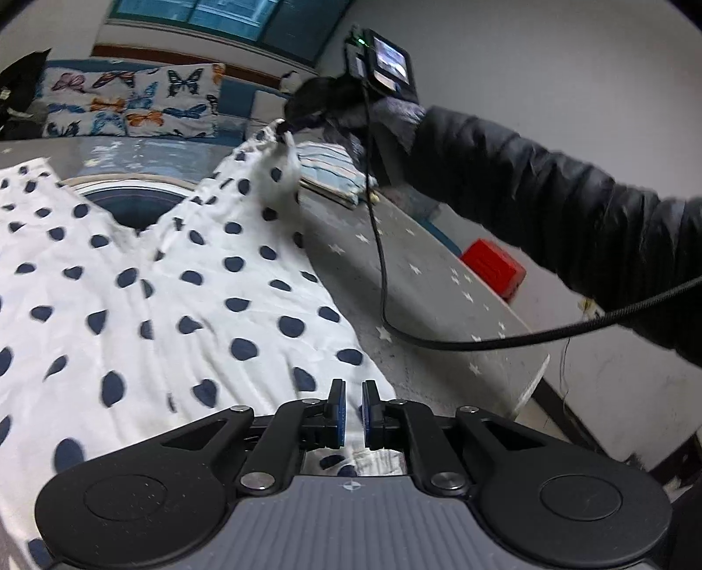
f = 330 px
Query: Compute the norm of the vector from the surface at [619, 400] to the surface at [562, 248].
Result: About 69.4 inches.
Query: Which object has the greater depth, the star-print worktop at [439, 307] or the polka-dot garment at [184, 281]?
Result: The star-print worktop.
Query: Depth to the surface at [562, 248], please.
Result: About 9.8 inches.
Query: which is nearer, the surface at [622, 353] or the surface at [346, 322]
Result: The surface at [346, 322].
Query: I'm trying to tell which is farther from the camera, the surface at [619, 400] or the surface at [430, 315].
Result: The surface at [619, 400].
